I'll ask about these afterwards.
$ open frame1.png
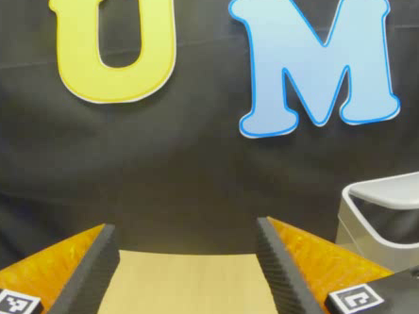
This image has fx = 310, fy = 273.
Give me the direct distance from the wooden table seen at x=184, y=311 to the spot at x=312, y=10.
About 787 mm.
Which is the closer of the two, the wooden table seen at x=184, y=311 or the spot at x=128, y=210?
The wooden table seen at x=184, y=311.
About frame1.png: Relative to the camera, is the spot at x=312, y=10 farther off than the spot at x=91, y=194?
Nope.
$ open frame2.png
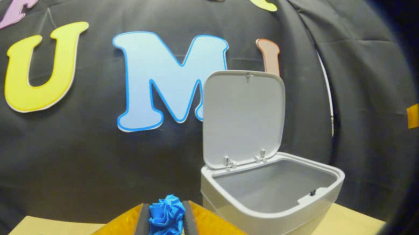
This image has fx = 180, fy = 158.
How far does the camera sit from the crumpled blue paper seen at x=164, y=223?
About 102 mm.
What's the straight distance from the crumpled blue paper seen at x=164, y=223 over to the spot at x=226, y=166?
About 250 mm.
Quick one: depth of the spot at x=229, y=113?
About 330 mm.
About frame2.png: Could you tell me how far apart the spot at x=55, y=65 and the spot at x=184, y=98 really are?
About 424 mm.
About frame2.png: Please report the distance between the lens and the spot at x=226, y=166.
About 341 mm.
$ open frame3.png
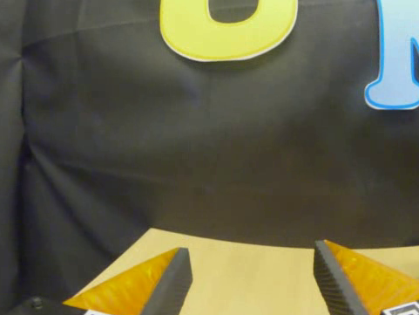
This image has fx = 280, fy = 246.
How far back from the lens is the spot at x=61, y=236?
About 845 mm.
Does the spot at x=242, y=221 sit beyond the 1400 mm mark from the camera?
Nope.
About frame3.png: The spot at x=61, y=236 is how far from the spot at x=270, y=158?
About 774 mm.
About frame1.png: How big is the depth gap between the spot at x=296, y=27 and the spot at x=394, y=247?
About 245 mm.
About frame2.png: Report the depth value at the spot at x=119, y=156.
About 416 mm.
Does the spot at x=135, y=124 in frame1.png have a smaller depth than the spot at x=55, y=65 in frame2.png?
Nope.
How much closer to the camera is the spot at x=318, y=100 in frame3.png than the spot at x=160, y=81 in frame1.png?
143 mm.
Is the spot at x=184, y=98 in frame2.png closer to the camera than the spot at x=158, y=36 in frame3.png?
Yep.
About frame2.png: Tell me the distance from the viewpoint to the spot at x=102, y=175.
About 400 mm.
